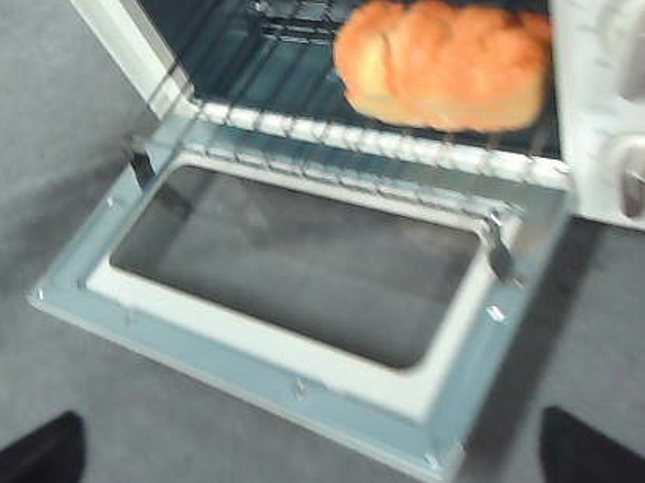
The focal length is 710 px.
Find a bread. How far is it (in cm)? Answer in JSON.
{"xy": [439, 65], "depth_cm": 33.2}
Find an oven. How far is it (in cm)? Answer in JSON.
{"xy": [336, 264], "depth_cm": 43.9}
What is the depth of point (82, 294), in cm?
44.2
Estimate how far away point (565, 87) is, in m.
0.296
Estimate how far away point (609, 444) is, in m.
0.105
